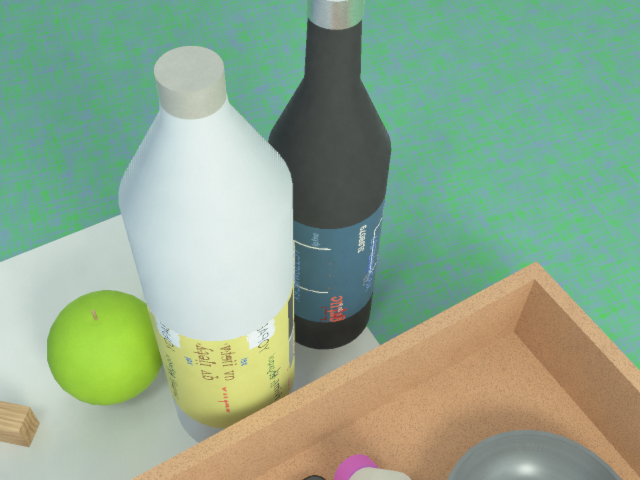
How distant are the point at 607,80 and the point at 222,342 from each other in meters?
0.55

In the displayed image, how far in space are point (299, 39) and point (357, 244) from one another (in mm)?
393

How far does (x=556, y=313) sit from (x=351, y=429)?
0.17 m

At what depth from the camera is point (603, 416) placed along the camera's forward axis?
0.57 metres

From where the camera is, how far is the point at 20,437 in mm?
553

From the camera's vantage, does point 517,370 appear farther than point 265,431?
Yes

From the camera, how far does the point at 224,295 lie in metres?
0.41

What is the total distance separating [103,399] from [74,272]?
146mm

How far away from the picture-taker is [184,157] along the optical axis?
0.36 m

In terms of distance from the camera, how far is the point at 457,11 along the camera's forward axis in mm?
880

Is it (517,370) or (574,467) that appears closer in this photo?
(574,467)

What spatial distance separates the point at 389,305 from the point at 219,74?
1.119ft

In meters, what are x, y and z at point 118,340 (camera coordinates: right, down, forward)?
(-0.135, 0.067, 0.538)

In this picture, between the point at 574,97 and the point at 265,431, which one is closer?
the point at 265,431

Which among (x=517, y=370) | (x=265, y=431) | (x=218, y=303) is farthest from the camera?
(x=517, y=370)

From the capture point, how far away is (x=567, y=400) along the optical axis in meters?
0.59

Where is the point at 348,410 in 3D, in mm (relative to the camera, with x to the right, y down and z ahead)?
(20, 118, 556)

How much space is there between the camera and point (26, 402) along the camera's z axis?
1.922 ft

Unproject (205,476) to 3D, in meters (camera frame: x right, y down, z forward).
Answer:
(-0.072, 0.148, 0.503)

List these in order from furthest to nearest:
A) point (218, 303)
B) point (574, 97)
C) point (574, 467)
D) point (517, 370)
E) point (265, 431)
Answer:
point (574, 97) → point (517, 370) → point (574, 467) → point (265, 431) → point (218, 303)

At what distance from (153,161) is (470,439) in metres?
0.33

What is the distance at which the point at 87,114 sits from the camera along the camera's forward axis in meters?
0.77

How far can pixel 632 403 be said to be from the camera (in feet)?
1.74
